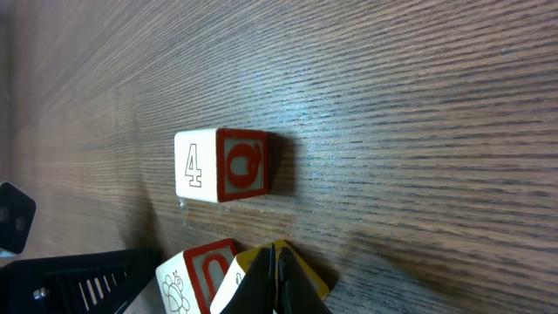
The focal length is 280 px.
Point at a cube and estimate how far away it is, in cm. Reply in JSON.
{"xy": [220, 153], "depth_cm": 11.0}
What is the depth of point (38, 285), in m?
0.163
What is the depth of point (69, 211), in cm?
34.6
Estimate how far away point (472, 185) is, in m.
0.081
